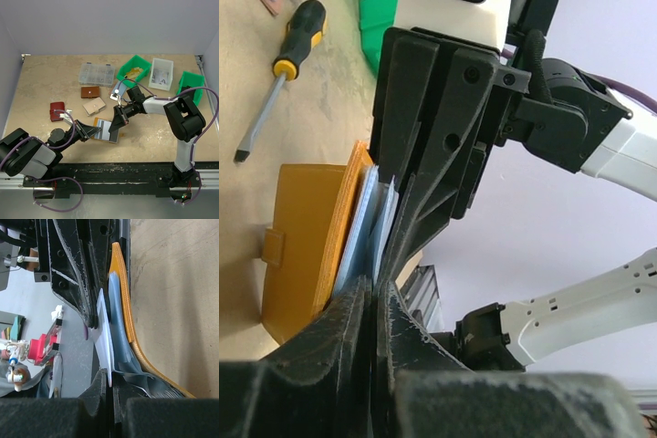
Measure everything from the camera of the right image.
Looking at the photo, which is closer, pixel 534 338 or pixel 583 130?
pixel 583 130

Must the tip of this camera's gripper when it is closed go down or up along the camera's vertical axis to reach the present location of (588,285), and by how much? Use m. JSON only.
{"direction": "down", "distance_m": 0.052}

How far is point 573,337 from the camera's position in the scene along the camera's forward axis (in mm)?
464

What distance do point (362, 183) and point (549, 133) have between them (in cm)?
18.3

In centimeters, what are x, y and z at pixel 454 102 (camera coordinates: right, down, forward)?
(0.7, -5.7, 19.5)

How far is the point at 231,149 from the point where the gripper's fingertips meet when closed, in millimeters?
154

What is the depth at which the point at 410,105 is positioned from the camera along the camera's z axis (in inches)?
7.74

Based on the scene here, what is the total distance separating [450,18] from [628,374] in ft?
2.668

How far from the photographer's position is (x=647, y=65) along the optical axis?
69.4 centimetres

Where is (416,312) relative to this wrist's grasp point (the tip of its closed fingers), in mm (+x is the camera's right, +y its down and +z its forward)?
(-11, 121, 469)

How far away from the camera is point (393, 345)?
0.082 meters

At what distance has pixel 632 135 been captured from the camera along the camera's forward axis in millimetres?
297

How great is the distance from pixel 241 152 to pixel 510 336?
0.373 meters

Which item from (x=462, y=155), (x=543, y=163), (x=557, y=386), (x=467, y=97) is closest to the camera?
(x=557, y=386)

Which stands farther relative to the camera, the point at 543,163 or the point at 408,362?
the point at 543,163

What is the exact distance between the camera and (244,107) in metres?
0.253

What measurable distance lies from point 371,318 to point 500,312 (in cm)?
41.9

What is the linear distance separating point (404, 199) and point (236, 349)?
13.3cm

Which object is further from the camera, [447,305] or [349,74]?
[447,305]

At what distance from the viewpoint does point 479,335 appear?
50.1cm

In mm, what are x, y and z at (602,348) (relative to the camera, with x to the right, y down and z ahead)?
(320, 254, 802)

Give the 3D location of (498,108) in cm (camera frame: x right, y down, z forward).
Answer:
(3.3, -6.3, 23.0)

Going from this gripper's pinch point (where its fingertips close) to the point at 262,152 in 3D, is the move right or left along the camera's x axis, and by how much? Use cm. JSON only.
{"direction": "left", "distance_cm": 10.1}

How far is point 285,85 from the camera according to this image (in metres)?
0.314

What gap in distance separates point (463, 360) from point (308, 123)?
33.3 centimetres

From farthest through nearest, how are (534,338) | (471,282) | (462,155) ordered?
1. (471,282)
2. (534,338)
3. (462,155)

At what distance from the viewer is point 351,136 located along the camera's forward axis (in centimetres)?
45.8
